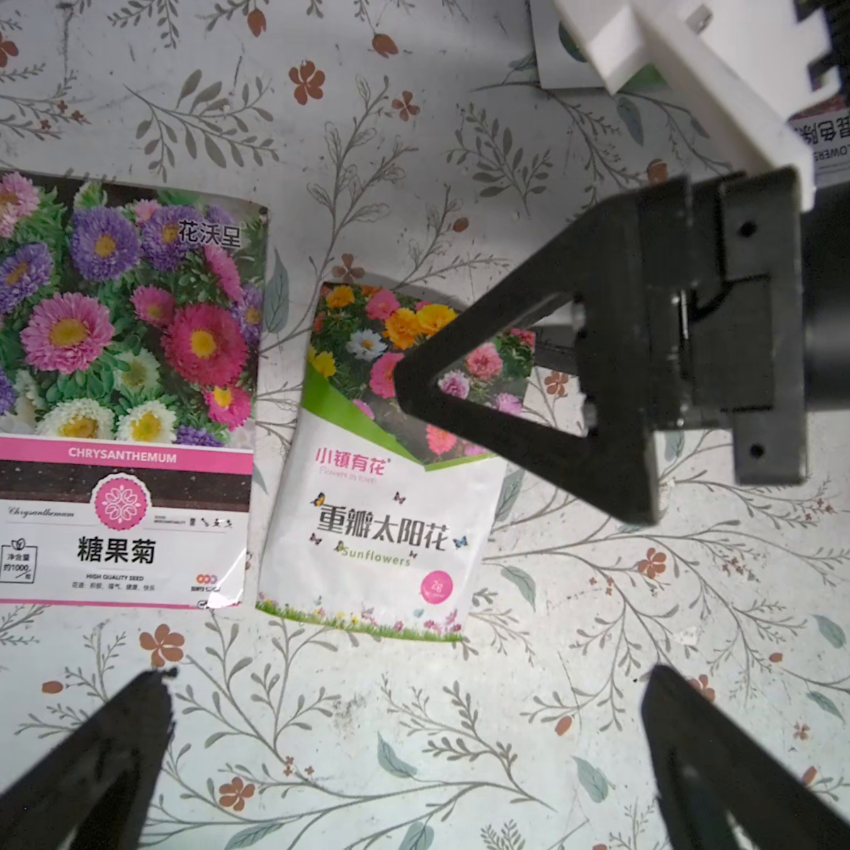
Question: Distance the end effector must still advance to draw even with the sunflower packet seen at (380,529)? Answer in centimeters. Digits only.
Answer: 12.2

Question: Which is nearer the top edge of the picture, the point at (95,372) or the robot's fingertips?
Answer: the point at (95,372)

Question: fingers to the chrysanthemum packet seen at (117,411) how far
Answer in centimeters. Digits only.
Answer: 18.1

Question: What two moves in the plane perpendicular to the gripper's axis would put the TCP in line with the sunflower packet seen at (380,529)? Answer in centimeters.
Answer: left 0.8 / down 5.9

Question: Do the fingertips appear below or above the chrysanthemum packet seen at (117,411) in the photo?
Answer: below

